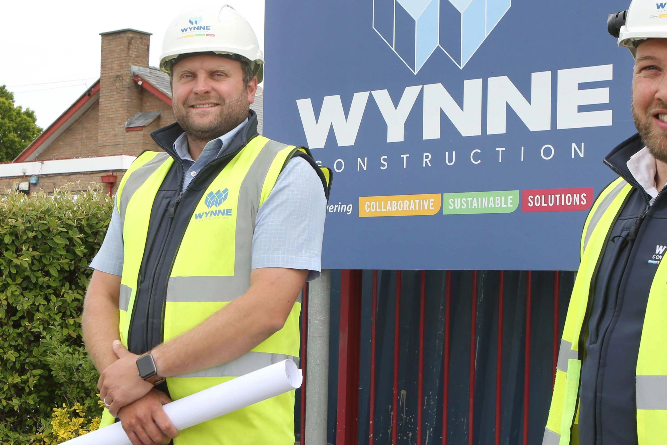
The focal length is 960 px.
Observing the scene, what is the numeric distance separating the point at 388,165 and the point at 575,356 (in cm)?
275

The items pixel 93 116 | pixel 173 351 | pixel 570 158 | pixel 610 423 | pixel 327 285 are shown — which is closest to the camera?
pixel 610 423

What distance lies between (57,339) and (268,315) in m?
3.61

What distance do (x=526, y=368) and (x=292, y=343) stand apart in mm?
2868

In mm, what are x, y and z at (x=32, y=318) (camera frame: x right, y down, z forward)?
(-1880, 599, 5905)

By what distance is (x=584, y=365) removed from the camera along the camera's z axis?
2194mm

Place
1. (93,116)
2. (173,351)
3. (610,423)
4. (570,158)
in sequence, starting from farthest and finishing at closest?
(93,116), (570,158), (173,351), (610,423)

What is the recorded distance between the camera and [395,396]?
5.58 meters

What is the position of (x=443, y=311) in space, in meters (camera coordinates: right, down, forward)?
(0.65, 0.53, 5.71)

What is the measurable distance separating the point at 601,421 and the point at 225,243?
3.52 ft

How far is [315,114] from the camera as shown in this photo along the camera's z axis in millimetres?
5230

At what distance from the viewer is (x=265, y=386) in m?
2.43

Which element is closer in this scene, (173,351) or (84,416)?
(173,351)

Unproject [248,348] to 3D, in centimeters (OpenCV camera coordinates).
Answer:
(-22, 33, 250)

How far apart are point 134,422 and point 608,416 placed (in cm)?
121

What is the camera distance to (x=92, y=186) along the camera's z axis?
241 inches

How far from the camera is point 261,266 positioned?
254 cm

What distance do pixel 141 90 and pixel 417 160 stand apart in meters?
36.1

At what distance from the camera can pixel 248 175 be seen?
2.65 m

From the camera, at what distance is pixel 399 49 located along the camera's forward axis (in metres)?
4.95

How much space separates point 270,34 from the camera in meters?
5.40

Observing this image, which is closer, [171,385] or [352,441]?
[171,385]

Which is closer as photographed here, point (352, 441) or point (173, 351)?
point (173, 351)
